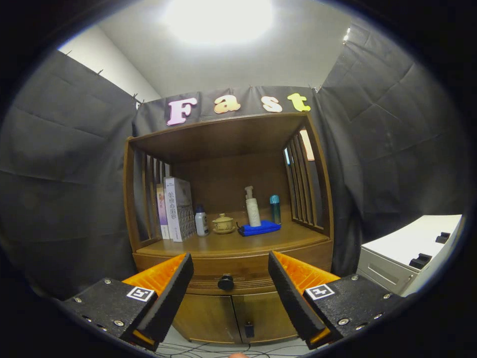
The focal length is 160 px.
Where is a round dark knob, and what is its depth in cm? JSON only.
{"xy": [226, 282], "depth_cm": 30.5}
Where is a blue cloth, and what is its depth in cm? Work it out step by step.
Location: (260, 228)
Edges: (239, 232), (279, 224)
Span in the image = √((279 − 239)² + (232 − 224)²) = 41 px
Real span ≈ 14.1 cm
Distance = focal length × real span ÷ span in the image = 160 × 14.1 ÷ 41 = 55.0 cm
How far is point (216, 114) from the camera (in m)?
1.298
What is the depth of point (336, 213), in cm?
104.6
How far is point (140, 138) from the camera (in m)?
0.424
